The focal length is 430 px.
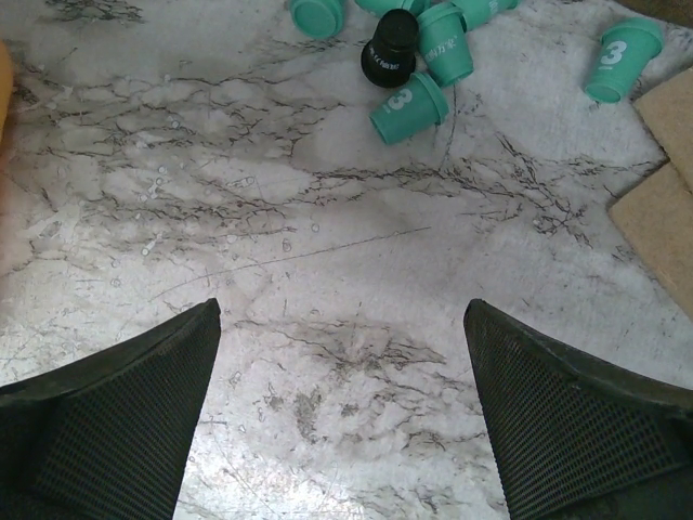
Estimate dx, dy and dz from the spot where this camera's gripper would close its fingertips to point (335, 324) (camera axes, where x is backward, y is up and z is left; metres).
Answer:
(-0.124, -0.022, 0.003)

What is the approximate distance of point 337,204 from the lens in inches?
11.06

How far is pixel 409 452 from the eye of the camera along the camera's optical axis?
0.873 ft

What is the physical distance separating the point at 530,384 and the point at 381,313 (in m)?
0.179

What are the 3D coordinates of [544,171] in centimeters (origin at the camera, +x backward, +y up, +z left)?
(-28.5, 6.1, -13.1)

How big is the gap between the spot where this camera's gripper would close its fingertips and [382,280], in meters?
0.131

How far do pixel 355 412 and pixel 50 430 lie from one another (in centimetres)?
22.1

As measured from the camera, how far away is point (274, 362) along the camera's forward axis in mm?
270

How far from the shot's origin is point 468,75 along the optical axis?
0.916 ft

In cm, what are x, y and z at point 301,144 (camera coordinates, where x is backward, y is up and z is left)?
(-28.4, 7.9, 3.2)

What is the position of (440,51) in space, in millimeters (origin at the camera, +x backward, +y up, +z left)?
(-264, 132, -57)

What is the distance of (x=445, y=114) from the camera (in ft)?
0.865

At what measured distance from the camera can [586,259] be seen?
27.9 centimetres

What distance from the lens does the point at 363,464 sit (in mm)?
265

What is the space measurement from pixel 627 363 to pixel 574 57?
21.0cm

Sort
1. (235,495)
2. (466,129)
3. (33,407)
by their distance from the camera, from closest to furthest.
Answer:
(33,407) → (235,495) → (466,129)

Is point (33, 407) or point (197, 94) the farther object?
point (197, 94)

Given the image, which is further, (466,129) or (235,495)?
(466,129)

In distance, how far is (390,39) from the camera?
0.815 ft

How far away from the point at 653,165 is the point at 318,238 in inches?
9.16

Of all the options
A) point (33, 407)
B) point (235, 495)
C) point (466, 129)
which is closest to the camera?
point (33, 407)

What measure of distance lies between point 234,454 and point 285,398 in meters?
0.047

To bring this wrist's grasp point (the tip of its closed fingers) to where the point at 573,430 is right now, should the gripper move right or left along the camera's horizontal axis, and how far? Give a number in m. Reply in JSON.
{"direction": "right", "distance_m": 0.047}

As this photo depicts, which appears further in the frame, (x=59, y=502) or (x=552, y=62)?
(x=552, y=62)

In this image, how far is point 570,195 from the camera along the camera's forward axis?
0.930 ft

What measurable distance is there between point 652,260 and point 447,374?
15.2 cm

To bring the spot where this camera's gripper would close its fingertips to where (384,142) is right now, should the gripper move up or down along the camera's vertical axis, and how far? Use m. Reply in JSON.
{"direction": "up", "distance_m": 0.095}
